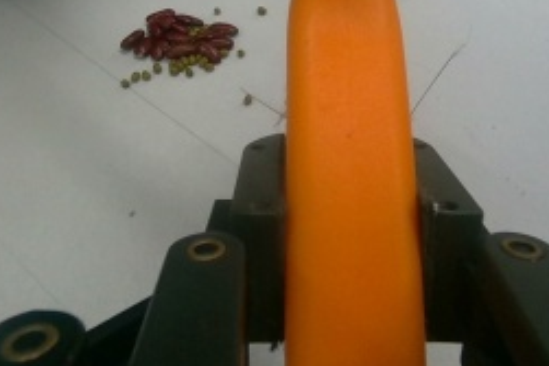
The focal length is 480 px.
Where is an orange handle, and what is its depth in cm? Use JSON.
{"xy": [355, 316], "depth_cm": 7.5}
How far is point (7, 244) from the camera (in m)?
0.20
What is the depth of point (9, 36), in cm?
26.7
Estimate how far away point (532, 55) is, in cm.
26.2
